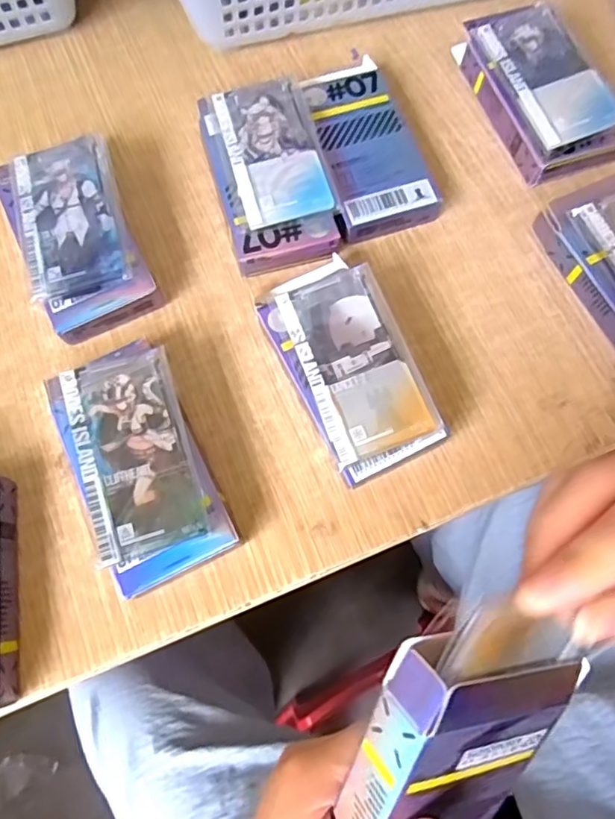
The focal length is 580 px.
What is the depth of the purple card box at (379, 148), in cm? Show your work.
Edges: (347, 68), (396, 232)
Real size ≈ 10.9 cm
Size in the image = √((396 − 347)² + (232 − 68)²) = 171 px
Depth = focal length × real size / size in the image = 580 × 10.9 / 171 = 37.0 cm
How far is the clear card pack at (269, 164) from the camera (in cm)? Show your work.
Edges: (248, 86), (295, 220)
Real size ≈ 8.5 cm
Size in the image = √((295 − 248)² + (220 − 86)²) = 142 px
Depth = focal length × real size / size in the image = 580 × 8.5 / 142 = 34.7 cm
